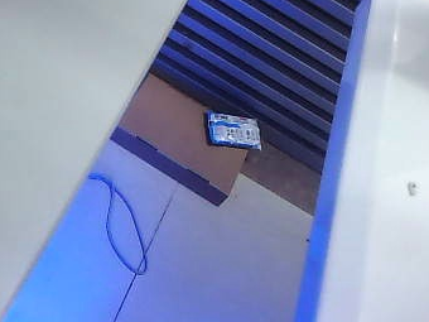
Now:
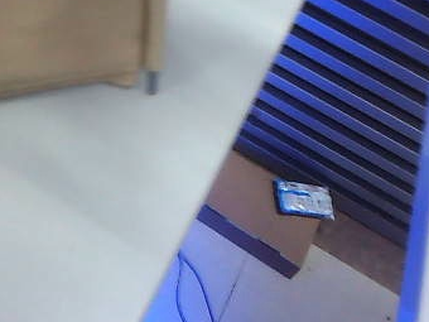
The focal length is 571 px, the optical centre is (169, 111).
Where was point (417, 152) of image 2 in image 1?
[338, 82]
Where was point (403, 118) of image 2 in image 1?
[327, 49]
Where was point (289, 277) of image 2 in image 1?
[217, 204]
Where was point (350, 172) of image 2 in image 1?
[276, 102]
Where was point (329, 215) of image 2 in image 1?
[257, 145]
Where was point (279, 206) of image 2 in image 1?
[209, 137]
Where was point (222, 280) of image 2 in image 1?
[152, 210]
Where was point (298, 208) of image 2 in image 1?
[227, 139]
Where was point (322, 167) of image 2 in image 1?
[250, 98]
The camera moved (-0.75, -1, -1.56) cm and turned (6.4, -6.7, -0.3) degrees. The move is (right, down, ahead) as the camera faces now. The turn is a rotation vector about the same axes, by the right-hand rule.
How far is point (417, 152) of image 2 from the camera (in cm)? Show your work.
In image 1: (338, 82)
Lens distortion: small
Without the rotation = (338, 82) rotated by (-6.4, 6.7, 0.3) degrees = (414, 147)
Parallax in y = 147 − 152 = -5 px, too small to triangulate
Estimated depth ≈ 104.3 cm
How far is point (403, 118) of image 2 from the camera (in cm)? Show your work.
In image 1: (327, 49)
Lens distortion: small
Without the rotation = (327, 49) rotated by (-6.4, 6.7, 0.3) degrees = (401, 113)
Parallax in y = 113 − 118 = -5 px, too small to triangulate
Estimated depth ≈ 101.4 cm
